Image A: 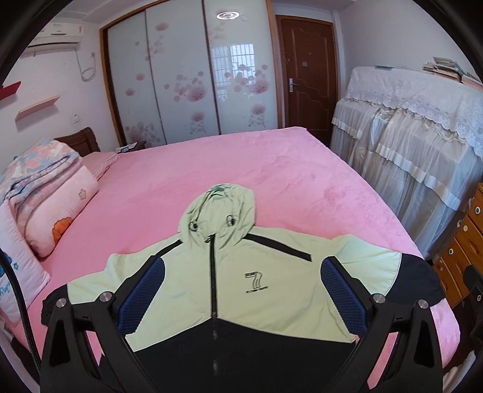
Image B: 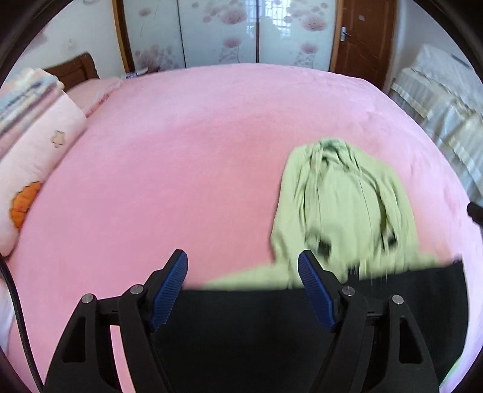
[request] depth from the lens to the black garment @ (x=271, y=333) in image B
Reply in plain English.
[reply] I'd say 0.17 m.
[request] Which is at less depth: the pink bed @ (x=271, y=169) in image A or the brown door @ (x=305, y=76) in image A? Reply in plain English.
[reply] The closer one is the pink bed.
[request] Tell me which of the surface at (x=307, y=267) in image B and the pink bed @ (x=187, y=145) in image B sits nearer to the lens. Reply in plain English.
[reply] That's the surface at (x=307, y=267) in image B.
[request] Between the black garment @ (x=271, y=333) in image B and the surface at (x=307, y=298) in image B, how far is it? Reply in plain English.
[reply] They're about 0.06 m apart.
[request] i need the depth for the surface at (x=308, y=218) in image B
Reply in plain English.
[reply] It's roughly 0.24 m from the lens.
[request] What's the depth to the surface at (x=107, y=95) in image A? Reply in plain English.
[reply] I'd estimate 1.61 m.
